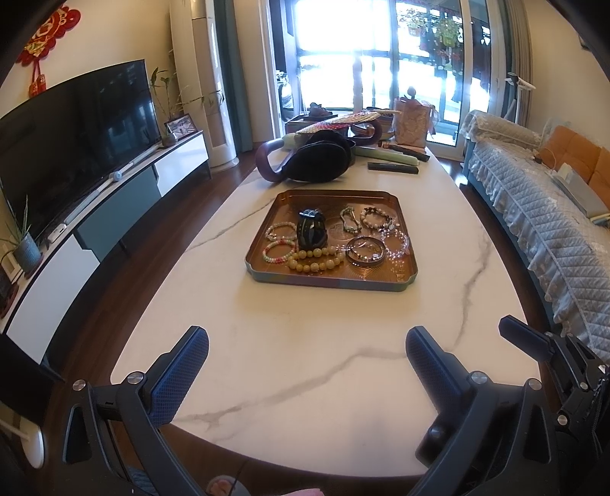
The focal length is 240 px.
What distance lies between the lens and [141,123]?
1000 mm

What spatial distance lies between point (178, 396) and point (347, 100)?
3.790m

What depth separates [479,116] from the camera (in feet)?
3.423

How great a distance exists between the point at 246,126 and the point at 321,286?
2.142 metres

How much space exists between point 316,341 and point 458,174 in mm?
1972

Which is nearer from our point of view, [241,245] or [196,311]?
[196,311]

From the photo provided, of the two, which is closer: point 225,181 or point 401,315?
point 401,315

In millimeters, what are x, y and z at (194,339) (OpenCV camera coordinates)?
(-49, 36, 90)

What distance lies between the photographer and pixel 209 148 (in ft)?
5.258

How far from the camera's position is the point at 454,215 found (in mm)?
432

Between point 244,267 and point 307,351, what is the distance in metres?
0.172

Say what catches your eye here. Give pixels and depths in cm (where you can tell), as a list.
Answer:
- clear pink bracelet (397, 241)
- dark metal bangle (365, 251)
- black watch (312, 230): 34.0 cm
- remote (393, 167): 59.7 cm
- paper bag (411, 122): 72.3 cm
- dark round cushion (318, 160): 48.7 cm

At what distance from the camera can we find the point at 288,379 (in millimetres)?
229

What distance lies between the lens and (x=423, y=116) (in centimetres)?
69.7

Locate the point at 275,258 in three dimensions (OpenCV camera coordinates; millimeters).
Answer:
(-47, 0, 358)

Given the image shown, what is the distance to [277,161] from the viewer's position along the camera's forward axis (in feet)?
2.248

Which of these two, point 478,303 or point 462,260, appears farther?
point 462,260

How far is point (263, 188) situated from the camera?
0.554 metres
